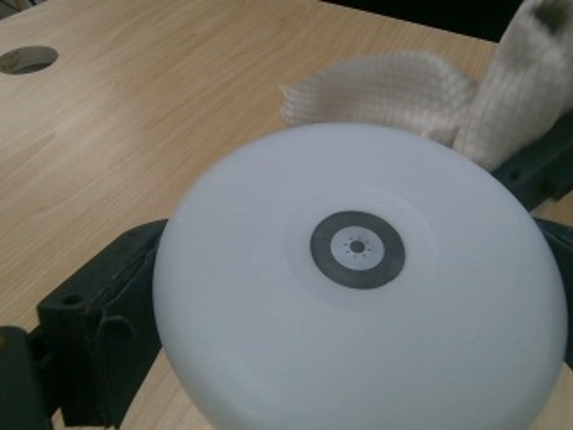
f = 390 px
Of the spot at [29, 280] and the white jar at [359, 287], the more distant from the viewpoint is the spot at [29, 280].
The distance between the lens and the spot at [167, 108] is 30.8 centimeters.
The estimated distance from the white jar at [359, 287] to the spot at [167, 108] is 28.1 centimeters.
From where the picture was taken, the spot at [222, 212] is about 7.5 centimeters away.
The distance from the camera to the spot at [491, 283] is 6.6 centimeters.
